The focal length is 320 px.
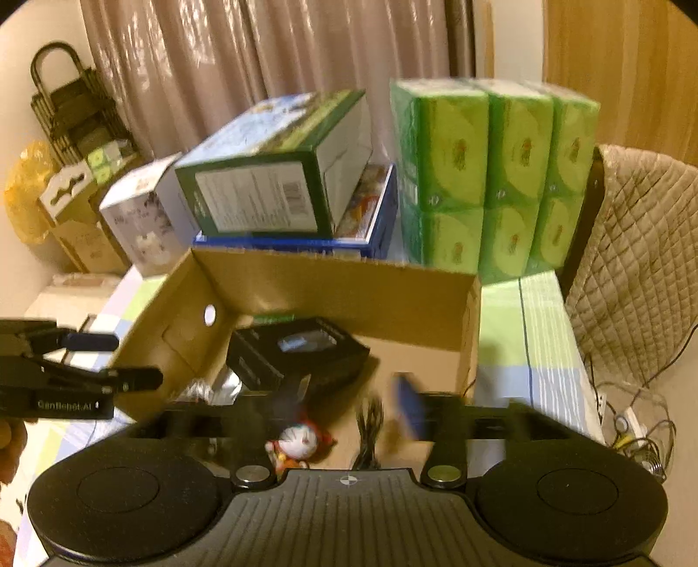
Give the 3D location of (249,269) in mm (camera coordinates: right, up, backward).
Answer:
(-114, 37, -364)

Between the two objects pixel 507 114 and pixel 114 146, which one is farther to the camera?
pixel 114 146

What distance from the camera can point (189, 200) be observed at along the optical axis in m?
0.390

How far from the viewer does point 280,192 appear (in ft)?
1.154

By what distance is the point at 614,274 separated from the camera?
419 mm

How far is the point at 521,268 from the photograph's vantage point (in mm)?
413

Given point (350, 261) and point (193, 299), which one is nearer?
point (350, 261)

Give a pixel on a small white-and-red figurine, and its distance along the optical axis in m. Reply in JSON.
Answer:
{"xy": [299, 442], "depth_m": 0.283}

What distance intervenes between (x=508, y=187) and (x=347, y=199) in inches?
8.36

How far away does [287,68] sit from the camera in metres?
1.076

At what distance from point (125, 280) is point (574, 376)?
0.789 m

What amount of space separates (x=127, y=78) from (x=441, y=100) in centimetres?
184.9

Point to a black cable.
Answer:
(369, 431)

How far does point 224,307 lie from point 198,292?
0.197 feet

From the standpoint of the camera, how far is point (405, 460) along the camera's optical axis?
0.293 m

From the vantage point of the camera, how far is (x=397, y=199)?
1.692 feet

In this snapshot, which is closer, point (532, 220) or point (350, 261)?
point (350, 261)

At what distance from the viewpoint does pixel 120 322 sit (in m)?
0.489

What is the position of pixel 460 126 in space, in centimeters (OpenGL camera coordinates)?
(10.7, 16.9, -26.9)
